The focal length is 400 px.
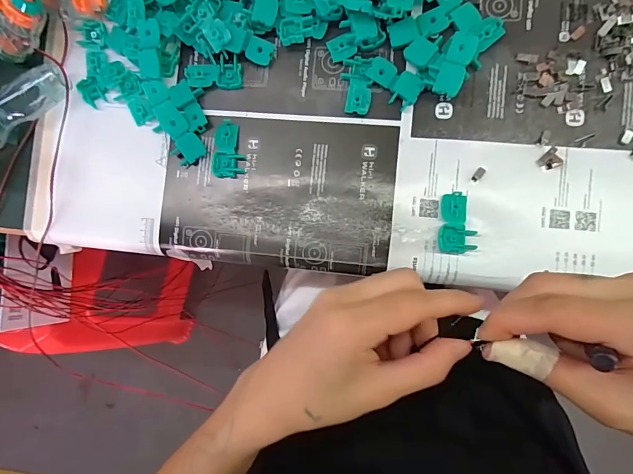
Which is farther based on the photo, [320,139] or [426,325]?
[320,139]

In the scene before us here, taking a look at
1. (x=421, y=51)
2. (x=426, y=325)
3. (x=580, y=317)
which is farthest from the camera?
(x=421, y=51)

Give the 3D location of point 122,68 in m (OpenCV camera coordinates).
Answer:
(-0.161, -0.139, 0.324)

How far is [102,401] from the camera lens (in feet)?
3.738

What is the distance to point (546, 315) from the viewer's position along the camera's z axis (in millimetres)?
197

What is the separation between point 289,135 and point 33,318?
0.412 meters

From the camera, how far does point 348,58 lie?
0.310 m

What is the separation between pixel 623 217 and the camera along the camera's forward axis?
29.7 centimetres

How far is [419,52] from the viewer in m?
0.301

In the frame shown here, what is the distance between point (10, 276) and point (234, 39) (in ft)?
1.274

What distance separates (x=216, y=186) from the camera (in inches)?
12.53

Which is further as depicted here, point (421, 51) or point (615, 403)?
point (421, 51)

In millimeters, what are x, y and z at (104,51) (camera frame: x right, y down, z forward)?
(-177, -155, 325)

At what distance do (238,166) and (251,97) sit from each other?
5.7 centimetres

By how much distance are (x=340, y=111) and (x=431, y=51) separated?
3.03 inches

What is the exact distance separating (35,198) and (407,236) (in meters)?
0.305

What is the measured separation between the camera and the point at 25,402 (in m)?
1.020

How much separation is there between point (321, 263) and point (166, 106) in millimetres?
175

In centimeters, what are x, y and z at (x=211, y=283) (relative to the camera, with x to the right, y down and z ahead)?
(-26.4, 11.5, 98.6)

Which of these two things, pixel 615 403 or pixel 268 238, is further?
pixel 268 238

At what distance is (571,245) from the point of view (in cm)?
29.9

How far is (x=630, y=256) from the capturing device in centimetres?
29.6

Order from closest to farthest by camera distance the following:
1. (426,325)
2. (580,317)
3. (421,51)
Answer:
(580,317)
(426,325)
(421,51)
